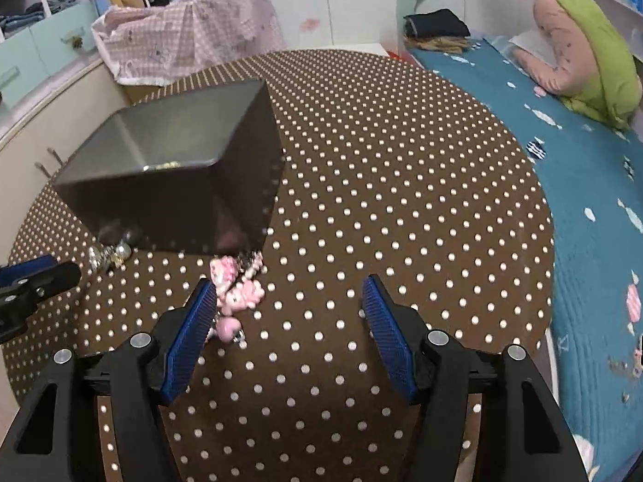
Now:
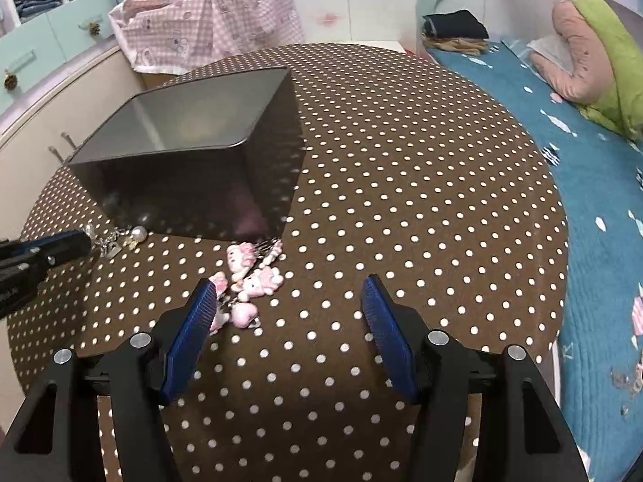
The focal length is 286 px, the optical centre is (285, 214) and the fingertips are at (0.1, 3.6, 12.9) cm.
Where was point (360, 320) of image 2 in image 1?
[342, 329]
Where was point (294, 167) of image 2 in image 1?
[274, 178]
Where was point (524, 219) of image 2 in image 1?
[507, 219]
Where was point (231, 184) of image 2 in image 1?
[211, 199]
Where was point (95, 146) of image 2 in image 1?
[79, 165]
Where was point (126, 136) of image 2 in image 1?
[109, 154]
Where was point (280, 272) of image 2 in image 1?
[261, 286]
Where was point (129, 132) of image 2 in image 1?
[112, 150]
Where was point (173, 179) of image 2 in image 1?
[155, 196]
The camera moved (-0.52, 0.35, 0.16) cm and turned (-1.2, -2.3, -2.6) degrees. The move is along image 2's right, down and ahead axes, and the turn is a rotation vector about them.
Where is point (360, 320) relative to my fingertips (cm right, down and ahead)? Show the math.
In image 1: (342, 329)
Lens distortion: too large to triangulate
Estimated depth ≈ 12.5 cm
Right of the camera ≈ 3.5 cm
Down from the camera ≈ 5.0 cm
Offset = (right, down, depth) - fingertips = (3.5, 5.0, 12.5) - (0.1, 3.6, 12.9) = (3.4, 1.4, -0.4) cm
If I closed now, would that point be between the fingertips? maybe
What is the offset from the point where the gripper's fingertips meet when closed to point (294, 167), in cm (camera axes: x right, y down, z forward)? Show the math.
In image 1: (274, 178)
Lens distortion: small
Corrected for the turn = (274, 178) rotated by (1.2, 2.3, 2.6) degrees = (287, 172)
Shift in x = 287 - 294 = -7 px, too small to triangulate
Estimated depth ≈ 18.7 cm
Right of the camera = (x - centre x) × depth / focal length = (294 - 285) × 18.7 / 286 = 0.6 cm
Down from the camera = (y - centre y) × depth / focal length = (167 - 214) × 18.7 / 286 = -3.1 cm
Offset = (right, down, depth) - fingertips = (0.6, -3.1, 18.7) - (0.1, 3.6, 12.9) = (0.5, -6.7, 5.8) cm
If I closed now, would that point be between the fingertips? no
